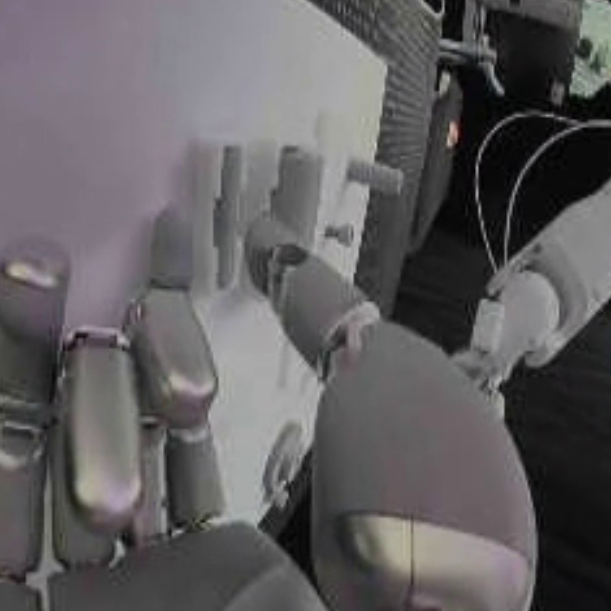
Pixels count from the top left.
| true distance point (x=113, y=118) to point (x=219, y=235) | 6.1 centimetres |
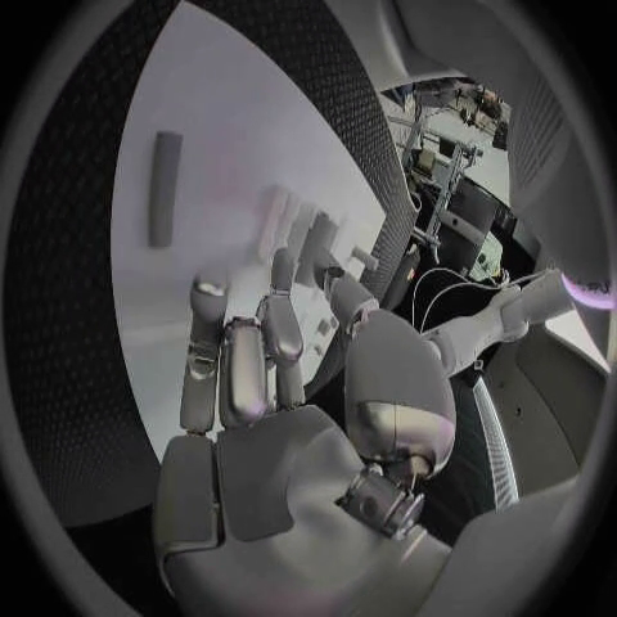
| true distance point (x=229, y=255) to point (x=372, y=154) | 22.0 centimetres |
